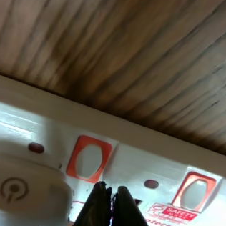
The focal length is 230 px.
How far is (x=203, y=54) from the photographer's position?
94mm

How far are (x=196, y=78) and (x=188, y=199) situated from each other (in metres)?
0.059

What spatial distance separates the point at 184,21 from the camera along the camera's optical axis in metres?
0.087

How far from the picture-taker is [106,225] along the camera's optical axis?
0.065 m

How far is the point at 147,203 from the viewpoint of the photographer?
11.5 cm

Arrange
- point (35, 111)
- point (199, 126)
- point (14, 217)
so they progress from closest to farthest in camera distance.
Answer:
1. point (14, 217)
2. point (35, 111)
3. point (199, 126)

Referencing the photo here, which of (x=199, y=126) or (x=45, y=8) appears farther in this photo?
(x=199, y=126)

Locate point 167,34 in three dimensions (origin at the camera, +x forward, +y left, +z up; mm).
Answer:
(90, -21, 31)

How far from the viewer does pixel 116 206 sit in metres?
0.076

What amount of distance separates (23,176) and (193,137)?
8.4 centimetres

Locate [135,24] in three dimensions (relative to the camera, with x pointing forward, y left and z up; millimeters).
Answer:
(89, -9, 34)

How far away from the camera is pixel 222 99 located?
106mm

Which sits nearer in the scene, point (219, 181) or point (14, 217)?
point (14, 217)

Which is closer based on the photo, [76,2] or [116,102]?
[76,2]

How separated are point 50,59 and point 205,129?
82mm

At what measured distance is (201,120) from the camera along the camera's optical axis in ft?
0.376

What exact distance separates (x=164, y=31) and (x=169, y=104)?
3.5cm

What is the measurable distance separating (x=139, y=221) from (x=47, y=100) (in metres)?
0.064

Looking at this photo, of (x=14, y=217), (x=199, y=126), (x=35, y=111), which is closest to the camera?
(x=14, y=217)

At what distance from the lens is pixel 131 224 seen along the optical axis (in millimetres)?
62

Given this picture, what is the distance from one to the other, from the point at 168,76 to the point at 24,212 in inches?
3.00

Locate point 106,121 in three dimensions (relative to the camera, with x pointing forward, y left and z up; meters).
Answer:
(0.108, 0.003, -0.004)

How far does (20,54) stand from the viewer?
0.099 metres
